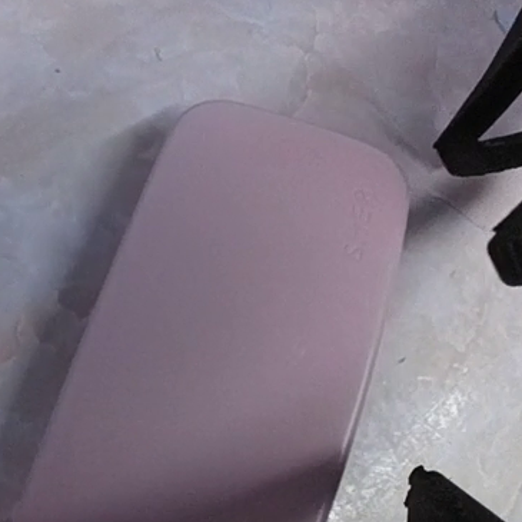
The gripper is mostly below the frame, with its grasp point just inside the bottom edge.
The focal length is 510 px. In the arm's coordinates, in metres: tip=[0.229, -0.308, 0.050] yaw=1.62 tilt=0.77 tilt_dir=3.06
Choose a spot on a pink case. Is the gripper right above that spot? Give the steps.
Pink case: at (190, 461)
Where the gripper would land: (188, 504)
Offset right in the picture ≈ 0.000 m
Offset up in the picture ≈ 0.010 m
Picture right, in the arm's axes = (cos(yaw), sin(yaw)) = (cos(1.62), sin(1.62)) = (-0.049, 0.999)
Picture up, in the arm's axes = (-sin(yaw), cos(yaw)) = (-0.999, -0.049)
Move = offset right × picture right + offset up × picture up = 0.000 × (-0.049, 0.999) + 0.010 × (-0.999, -0.049) = (-0.010, 0.000) m
Goal = tip + move = (0.229, -0.308) + (-0.010, 0.000) = (0.219, -0.308) m
Length of the move = √((-0.010)² + 0.000²) = 0.010 m
Lined up (within 0.02 m)? 0.010 < 0.02, so yes
